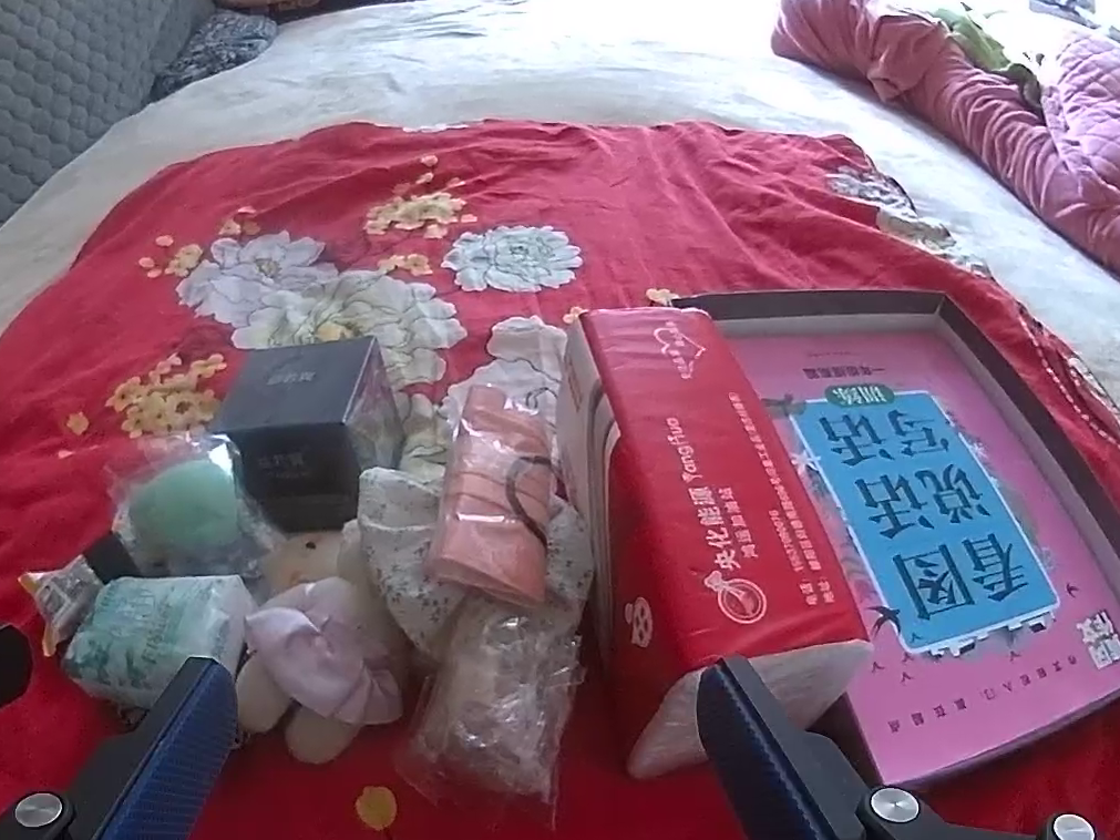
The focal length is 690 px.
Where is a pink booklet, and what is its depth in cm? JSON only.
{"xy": [975, 535], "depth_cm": 29.2}
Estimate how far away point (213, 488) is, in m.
0.285
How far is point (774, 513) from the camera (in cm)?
22.0
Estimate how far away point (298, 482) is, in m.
0.328
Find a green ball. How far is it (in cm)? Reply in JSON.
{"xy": [187, 510], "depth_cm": 28.4}
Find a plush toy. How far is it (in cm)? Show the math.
Position in the image: (329, 665)
Endpoints: (246, 630), (409, 655)
Size in the image = sqrt((409 - 246)^2 + (655 - 630)^2) = 165 px
True size ≈ 6.3 cm
Depth = focal length * true size / size in the image = 690 * 6.3 / 165 = 26.3 cm
